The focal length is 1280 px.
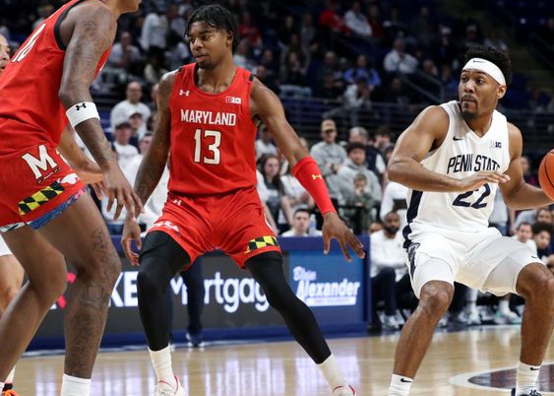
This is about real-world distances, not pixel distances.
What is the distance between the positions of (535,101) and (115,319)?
1324cm

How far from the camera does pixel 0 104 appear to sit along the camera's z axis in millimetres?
5391

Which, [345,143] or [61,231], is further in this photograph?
[345,143]

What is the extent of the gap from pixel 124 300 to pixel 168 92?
21.2 feet

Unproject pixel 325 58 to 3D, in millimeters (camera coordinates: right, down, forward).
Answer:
(813, -2348, 21483)

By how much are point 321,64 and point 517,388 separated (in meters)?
15.0

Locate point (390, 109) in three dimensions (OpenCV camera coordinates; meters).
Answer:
(1.85, -1.44, 20.85)

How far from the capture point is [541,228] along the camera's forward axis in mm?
16792

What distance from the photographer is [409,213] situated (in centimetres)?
692

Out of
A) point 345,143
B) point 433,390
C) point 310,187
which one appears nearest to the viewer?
point 310,187

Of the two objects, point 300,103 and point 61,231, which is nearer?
point 61,231

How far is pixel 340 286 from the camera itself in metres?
15.0

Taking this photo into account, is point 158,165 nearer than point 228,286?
Yes

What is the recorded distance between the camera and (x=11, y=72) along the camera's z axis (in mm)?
5472

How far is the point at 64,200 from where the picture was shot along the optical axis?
5.26 meters

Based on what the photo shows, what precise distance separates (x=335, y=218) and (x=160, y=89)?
1.32 meters

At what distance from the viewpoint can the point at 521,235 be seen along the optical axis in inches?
643

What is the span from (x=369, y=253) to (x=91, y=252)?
33.3ft

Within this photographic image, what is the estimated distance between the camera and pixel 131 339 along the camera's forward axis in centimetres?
1317

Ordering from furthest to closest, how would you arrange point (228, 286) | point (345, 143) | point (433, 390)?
point (345, 143), point (228, 286), point (433, 390)

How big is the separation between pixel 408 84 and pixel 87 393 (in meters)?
17.7

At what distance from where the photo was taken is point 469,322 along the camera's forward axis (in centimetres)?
1582

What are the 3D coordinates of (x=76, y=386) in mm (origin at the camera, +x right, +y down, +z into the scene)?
(-832, 782, 5302)
